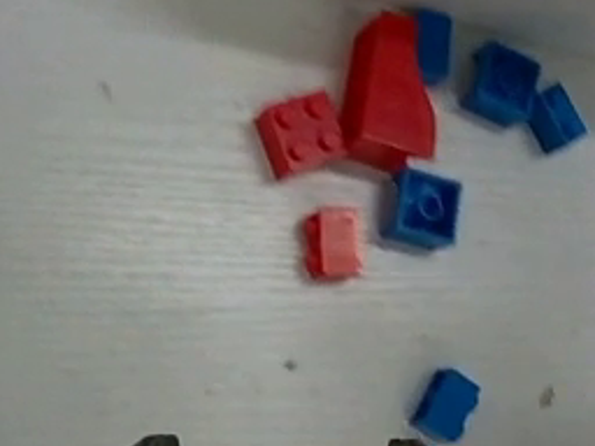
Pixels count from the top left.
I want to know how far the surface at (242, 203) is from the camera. Somewhere near 0.211 metres.
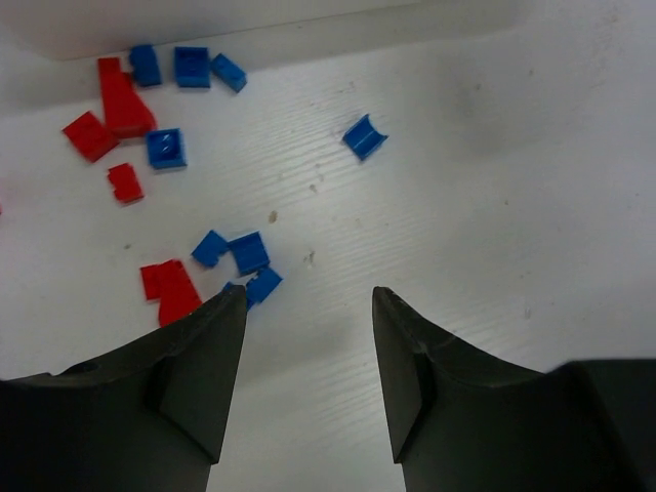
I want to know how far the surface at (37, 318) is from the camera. Somewhere near 0.183 metres.
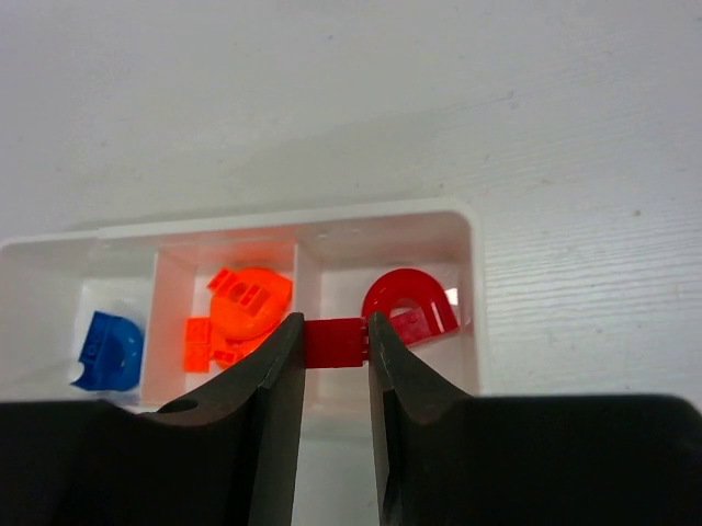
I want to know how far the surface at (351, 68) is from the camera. Somewhere near 0.288 metres.
